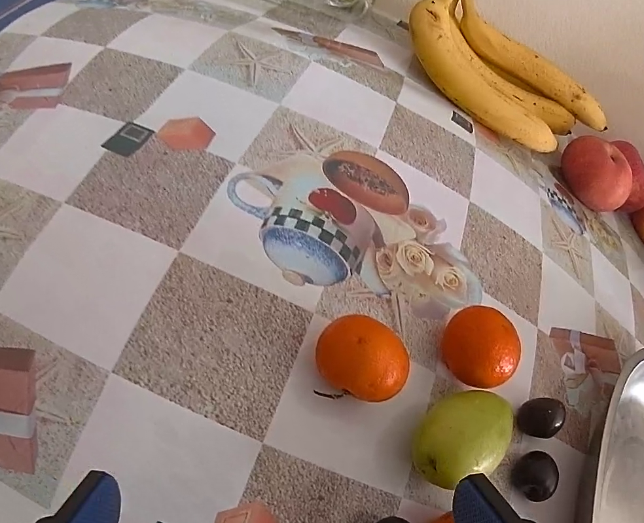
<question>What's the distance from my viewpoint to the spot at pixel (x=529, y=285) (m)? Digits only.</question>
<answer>0.238</answer>
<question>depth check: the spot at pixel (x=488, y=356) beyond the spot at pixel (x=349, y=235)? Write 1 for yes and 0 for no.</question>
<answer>0</answer>
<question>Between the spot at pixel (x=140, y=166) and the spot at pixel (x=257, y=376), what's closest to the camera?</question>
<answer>spot at pixel (x=257, y=376)</answer>
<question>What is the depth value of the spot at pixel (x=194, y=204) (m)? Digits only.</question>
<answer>0.188</answer>
